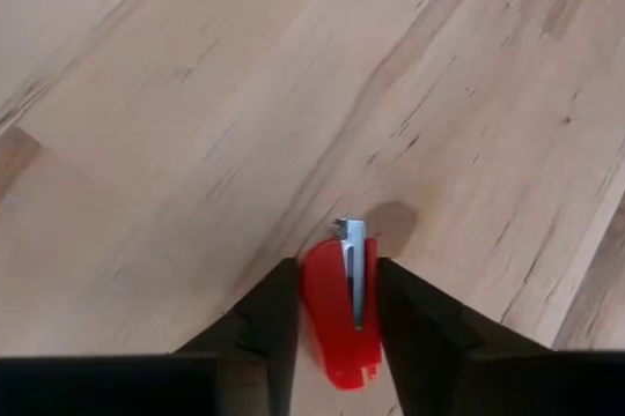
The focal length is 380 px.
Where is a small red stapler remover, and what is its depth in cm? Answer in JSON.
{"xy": [339, 305], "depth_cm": 9.9}
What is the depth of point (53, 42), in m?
0.120
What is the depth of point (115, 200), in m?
0.112
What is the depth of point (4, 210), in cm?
10.8
